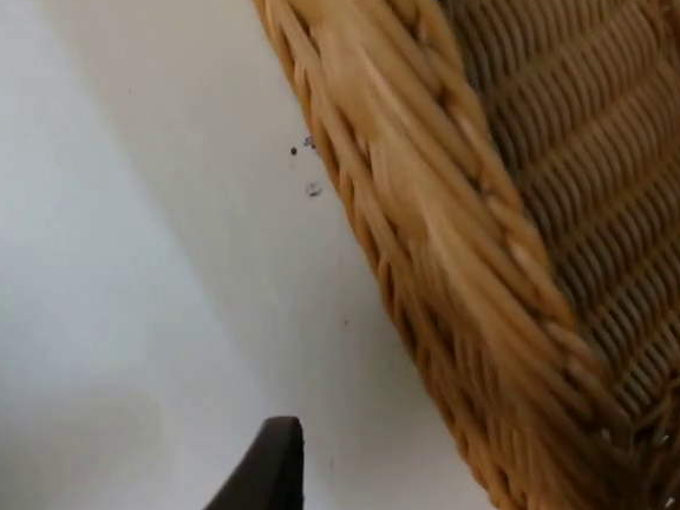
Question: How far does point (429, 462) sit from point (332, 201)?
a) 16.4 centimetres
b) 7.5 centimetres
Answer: b)

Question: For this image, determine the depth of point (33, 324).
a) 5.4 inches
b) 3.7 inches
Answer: a)

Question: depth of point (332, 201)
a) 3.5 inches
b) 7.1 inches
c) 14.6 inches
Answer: b)

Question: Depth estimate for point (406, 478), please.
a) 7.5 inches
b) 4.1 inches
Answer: a)

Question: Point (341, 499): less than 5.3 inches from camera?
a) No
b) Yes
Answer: a)

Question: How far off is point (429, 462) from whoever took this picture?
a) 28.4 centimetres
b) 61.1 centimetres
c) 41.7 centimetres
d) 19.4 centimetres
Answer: d)

